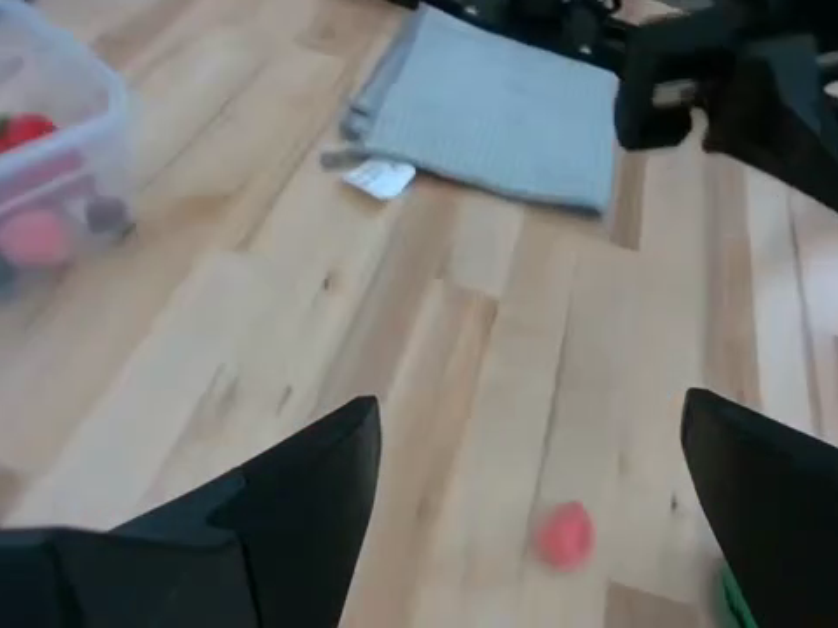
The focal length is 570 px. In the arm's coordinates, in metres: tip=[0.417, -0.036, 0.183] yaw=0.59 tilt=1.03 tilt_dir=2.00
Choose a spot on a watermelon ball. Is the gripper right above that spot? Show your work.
Watermelon ball: at (566, 532)
Where the gripper would land: (399, 611)
Gap right in the picture ≈ 0.074 m
Gap up in the picture ≈ 0.033 m
Picture right, in the arm's axes = (cos(yaw), sin(yaw)) = (cos(0.59), sin(0.59)) = (0.831, 0.556)
Picture up, in the arm's axes = (-sin(yaw), cos(yaw)) = (-0.556, 0.831)
Move = gap right * picture right + gap up * picture up = 0.074 * (0.831, 0.556) + 0.033 * (-0.556, 0.831) = (0.043, 0.069) m
Goal = tip + move = (0.417, -0.036) + (0.043, 0.069) = (0.460, 0.033) m
Length of the move = sqrt(0.043^2 + 0.069^2) = 0.081 m
Lined up (within 0.02 m)? 0.081 >= 0.02, so no
